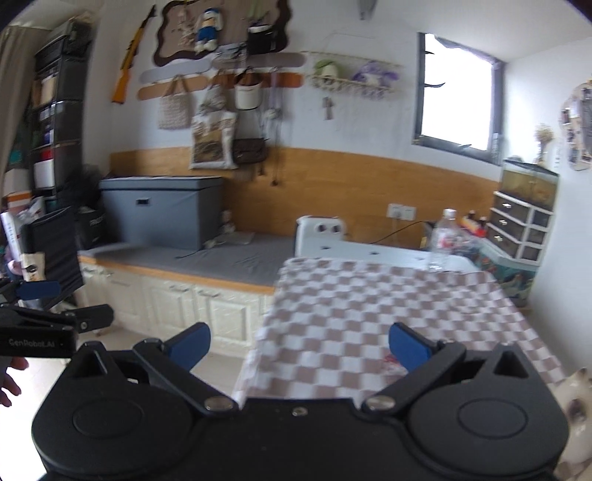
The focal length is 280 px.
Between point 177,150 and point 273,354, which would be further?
point 177,150

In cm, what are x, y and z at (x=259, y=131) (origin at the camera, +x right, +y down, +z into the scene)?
(-26.3, -75.5, 152.6)

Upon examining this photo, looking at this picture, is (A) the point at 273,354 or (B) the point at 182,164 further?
(B) the point at 182,164

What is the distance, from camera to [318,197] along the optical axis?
165.2 centimetres

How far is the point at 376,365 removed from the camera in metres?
0.476

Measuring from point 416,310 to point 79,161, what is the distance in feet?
7.094

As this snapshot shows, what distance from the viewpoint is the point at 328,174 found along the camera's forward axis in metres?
1.597

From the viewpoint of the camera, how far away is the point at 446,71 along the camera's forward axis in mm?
1326

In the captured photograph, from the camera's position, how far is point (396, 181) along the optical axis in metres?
1.564

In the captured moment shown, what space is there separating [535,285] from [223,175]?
77.52 inches

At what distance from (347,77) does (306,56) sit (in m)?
0.294

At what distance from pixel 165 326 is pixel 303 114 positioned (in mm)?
1493

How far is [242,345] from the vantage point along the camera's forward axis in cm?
140.5

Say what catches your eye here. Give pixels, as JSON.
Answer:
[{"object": "red wrapper", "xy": [395, 366]}]

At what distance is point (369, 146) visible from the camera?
4.966 feet

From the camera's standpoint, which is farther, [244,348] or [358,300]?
[244,348]

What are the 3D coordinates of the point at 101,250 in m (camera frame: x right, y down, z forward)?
(-1.228, -0.039, 1.354)

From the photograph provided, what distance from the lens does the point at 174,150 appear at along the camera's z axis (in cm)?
162.8
